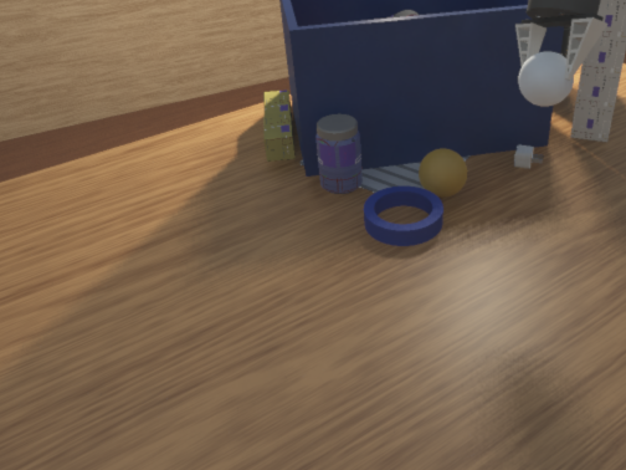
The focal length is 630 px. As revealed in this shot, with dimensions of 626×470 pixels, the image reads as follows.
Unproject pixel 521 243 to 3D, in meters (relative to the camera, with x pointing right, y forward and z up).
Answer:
(0.259, 0.760, -0.010)

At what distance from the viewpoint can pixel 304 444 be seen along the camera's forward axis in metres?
0.565

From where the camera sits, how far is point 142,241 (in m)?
0.837

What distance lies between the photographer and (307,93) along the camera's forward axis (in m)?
0.854

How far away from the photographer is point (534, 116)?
909 millimetres

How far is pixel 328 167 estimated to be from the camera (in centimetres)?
85.6

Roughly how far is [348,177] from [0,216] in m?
0.486

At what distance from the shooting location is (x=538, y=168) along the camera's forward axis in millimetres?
894

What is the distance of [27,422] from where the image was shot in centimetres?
62.1

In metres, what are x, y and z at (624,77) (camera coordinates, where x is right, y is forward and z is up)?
(0.589, 1.124, 0.298)

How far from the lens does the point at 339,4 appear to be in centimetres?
103.0

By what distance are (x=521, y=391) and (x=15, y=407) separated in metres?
0.483

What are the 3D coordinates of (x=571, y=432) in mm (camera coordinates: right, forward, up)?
(230, 542, -175)

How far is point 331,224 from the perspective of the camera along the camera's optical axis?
829mm

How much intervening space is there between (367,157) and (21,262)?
1.563 feet

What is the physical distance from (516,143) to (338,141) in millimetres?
297
